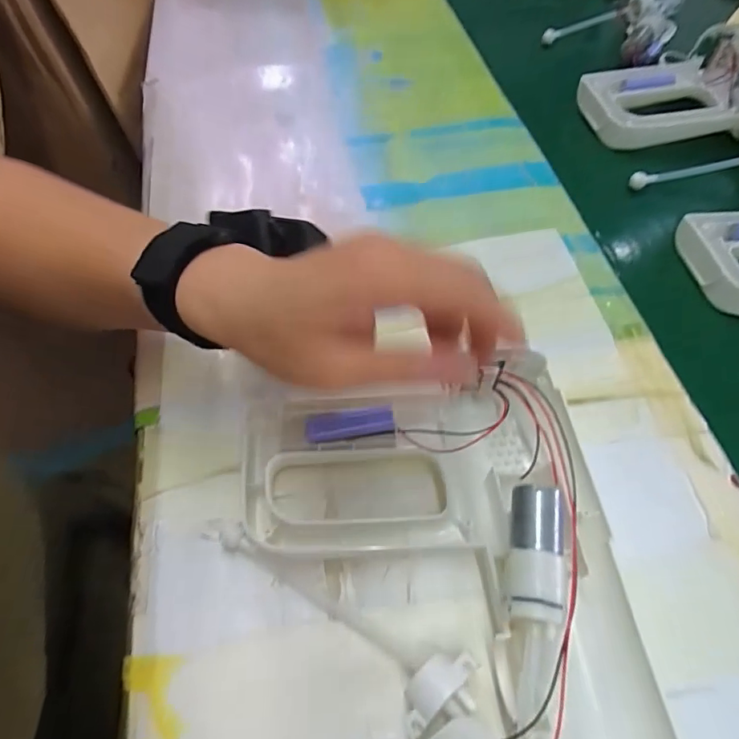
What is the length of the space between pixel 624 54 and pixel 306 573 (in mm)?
627

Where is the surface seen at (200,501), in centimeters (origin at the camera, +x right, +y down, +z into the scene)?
(-9.6, 7.5, 28.2)

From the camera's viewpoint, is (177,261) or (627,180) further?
(627,180)

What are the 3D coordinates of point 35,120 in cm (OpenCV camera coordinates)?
(-33.3, -24.8, 48.7)

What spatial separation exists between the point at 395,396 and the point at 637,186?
327mm

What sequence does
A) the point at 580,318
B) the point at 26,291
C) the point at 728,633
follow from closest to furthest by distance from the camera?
the point at 728,633 → the point at 26,291 → the point at 580,318

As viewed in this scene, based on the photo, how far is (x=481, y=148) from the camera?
43.1cm

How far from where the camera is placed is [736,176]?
1.458ft

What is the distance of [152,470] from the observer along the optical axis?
0.294 meters

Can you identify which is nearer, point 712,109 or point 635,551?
point 635,551

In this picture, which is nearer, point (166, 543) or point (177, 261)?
point (177, 261)

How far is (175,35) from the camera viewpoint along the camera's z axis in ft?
1.829

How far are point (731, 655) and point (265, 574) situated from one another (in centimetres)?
23.0

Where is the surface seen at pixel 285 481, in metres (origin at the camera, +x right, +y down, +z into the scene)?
(-0.048, 0.064, 0.286)

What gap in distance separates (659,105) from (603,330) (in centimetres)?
30.0

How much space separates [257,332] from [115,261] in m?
0.123

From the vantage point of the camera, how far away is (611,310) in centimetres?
34.9

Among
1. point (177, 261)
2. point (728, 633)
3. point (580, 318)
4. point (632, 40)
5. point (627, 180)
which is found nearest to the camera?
point (177, 261)

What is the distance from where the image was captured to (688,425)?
0.306 metres

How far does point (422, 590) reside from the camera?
0.259 meters

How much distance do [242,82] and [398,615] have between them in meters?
0.524

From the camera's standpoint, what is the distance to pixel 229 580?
0.858 ft

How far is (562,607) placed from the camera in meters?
0.210
